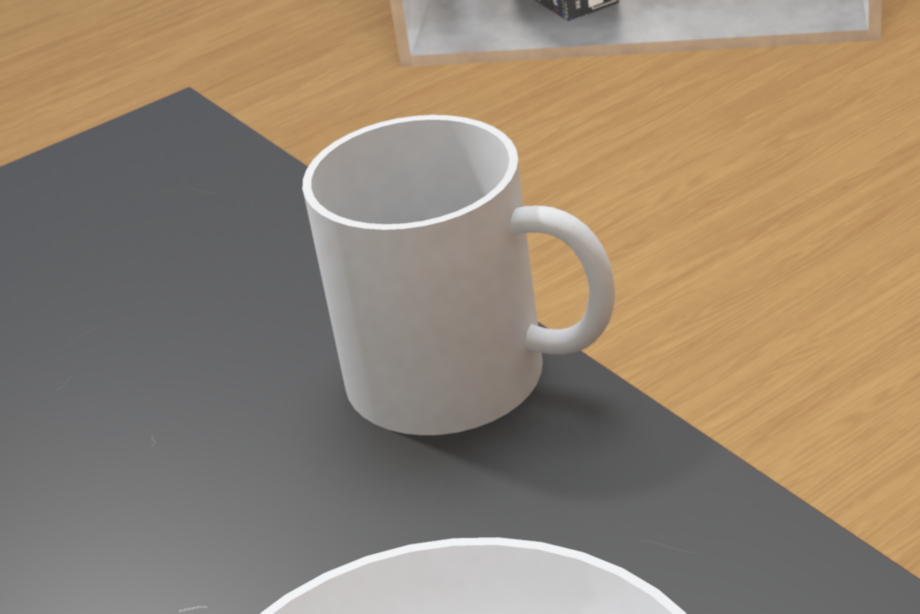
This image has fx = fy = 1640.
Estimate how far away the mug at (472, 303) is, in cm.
65.1
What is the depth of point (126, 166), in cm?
85.7
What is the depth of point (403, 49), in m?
2.40
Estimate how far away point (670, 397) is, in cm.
172.4
